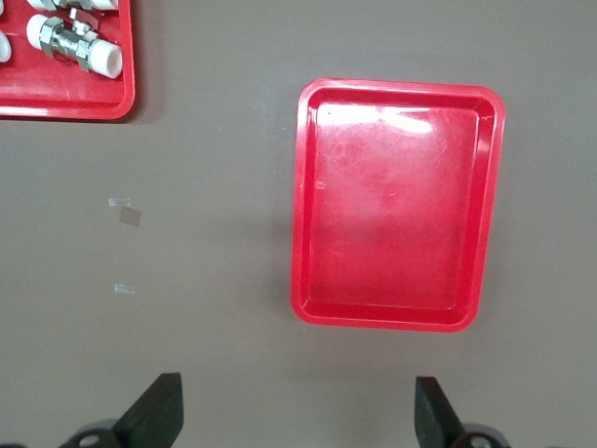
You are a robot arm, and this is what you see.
1. Project the fingertip-to-red tray seen at column 398, row 159 vector onto the approach axis: how long is it in centimetres?
~39.4cm
2. Looking at the image, is the red tray seen at column 398, row 159 situated on the gripper's left or right?
Right
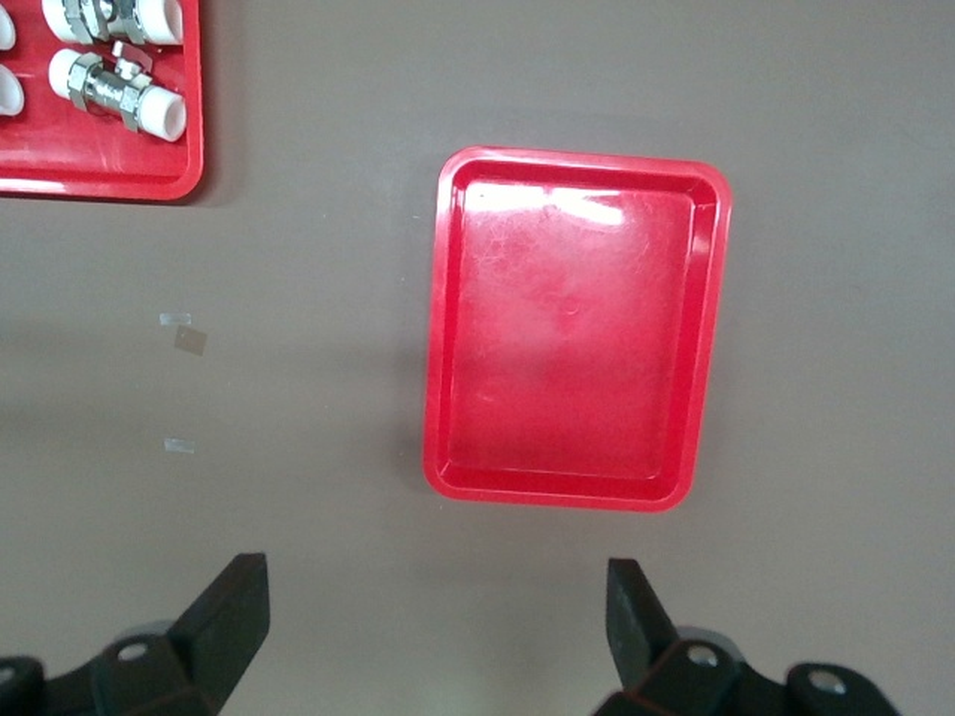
3. Project the fingertip-to-red tray seen at column 578, row 261 vector onto the approach axis: how long is it in centimetres?
~40.3cm
4. Looking at the image, is the red tray seen at column 578, row 261 situated on the gripper's left or right?
Right
